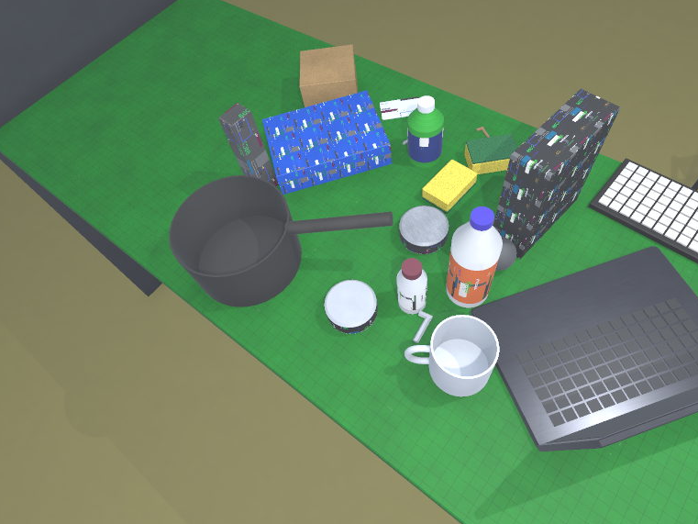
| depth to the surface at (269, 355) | 78.0 centimetres |
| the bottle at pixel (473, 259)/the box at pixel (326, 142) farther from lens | the box |
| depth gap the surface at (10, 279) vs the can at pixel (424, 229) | 114.7 centimetres |
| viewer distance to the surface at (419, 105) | 83.6 centimetres |
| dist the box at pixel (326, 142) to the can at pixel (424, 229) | 26.5 centimetres |
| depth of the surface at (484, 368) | 72.6 centimetres |
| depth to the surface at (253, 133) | 82.8 centimetres |
